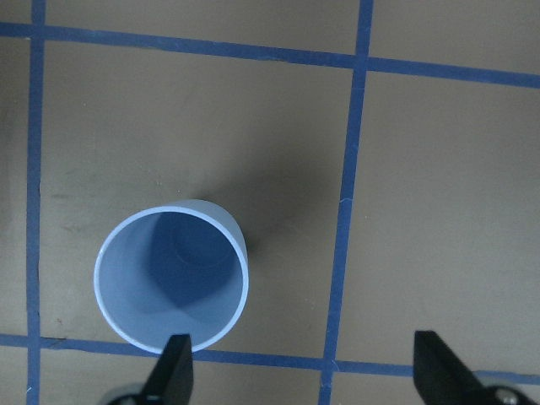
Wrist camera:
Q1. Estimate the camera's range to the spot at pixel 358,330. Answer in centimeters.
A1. 31.3 centimeters

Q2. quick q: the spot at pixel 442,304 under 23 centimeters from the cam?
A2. nope

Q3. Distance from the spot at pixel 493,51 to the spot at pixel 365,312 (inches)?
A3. 8.6 inches

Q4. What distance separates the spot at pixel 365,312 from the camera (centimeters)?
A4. 31.1 centimeters

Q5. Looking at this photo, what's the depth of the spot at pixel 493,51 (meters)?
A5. 0.285 meters

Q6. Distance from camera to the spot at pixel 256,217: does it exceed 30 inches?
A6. nope

